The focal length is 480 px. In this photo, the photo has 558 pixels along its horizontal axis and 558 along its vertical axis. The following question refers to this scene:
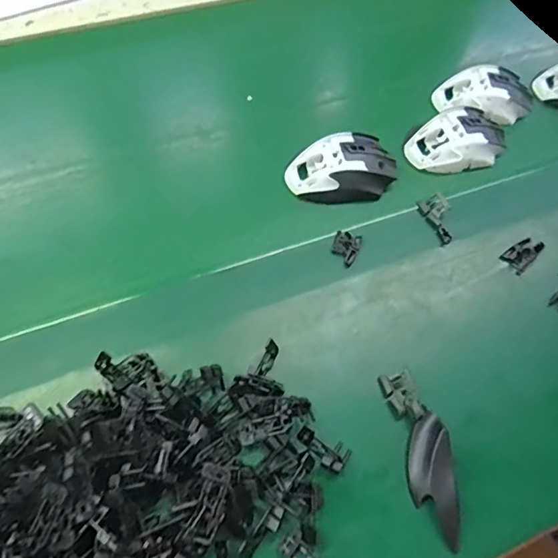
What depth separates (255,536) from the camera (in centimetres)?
35.1

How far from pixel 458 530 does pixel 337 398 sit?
0.426ft

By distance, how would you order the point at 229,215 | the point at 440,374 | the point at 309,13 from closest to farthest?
the point at 440,374 → the point at 309,13 → the point at 229,215

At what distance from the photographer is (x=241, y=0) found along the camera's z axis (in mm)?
670

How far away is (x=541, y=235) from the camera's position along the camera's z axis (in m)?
0.481

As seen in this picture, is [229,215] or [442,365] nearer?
[442,365]

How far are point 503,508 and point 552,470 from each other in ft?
0.180

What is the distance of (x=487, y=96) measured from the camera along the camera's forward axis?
0.550 metres

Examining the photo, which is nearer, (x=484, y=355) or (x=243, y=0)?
(x=484, y=355)

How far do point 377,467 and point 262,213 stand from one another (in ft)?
2.004

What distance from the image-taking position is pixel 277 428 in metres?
0.380

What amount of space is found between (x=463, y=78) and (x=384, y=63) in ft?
0.830

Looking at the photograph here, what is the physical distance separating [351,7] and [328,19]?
3.8 centimetres

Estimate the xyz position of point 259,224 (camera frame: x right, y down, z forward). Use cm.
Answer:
(-3.7, -10.5, 92.5)

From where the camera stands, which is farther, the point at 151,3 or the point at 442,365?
the point at 151,3

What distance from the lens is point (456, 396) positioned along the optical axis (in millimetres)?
413

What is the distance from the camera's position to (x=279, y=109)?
81.8 centimetres

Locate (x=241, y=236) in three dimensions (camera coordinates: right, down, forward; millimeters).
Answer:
(-73, -82, 934)

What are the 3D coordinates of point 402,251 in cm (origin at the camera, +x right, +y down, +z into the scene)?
(12.1, -2.7, 47.1)

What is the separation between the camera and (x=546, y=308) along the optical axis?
17.90 inches

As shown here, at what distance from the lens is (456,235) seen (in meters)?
0.477

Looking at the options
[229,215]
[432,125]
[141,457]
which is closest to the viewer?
[141,457]

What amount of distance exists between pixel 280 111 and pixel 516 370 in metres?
0.577
